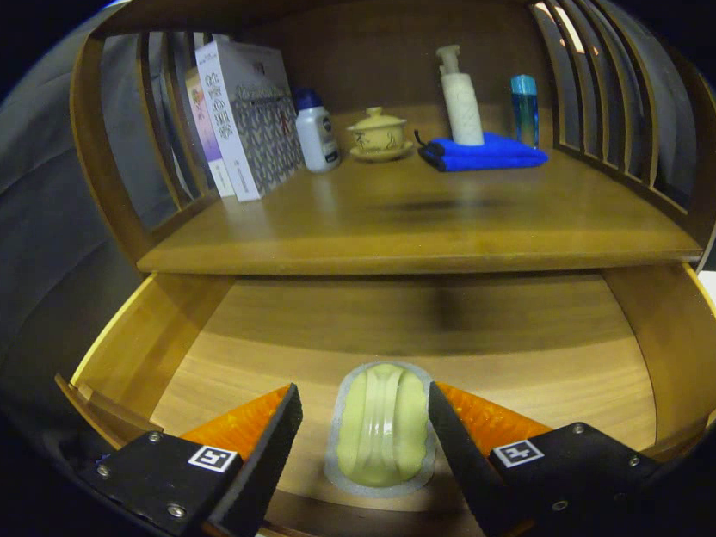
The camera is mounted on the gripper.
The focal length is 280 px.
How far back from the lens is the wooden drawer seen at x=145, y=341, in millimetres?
196 mm.

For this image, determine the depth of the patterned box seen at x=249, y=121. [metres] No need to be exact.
0.25 m.

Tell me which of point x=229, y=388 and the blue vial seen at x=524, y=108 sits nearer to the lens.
Point x=229, y=388.

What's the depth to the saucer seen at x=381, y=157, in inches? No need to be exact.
12 in.

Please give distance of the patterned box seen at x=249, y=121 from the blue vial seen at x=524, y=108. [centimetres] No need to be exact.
32 cm.

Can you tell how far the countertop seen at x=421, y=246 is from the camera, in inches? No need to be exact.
6 in.

